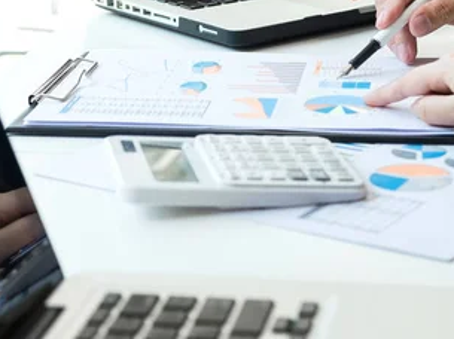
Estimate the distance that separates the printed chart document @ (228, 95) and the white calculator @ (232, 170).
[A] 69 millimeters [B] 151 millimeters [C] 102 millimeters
B
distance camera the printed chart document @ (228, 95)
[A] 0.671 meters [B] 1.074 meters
B
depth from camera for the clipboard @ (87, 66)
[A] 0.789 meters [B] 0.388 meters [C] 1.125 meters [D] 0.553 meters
C
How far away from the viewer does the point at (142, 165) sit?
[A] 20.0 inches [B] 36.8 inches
B
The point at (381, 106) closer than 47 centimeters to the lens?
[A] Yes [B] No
B
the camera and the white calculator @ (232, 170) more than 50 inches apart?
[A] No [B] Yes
A
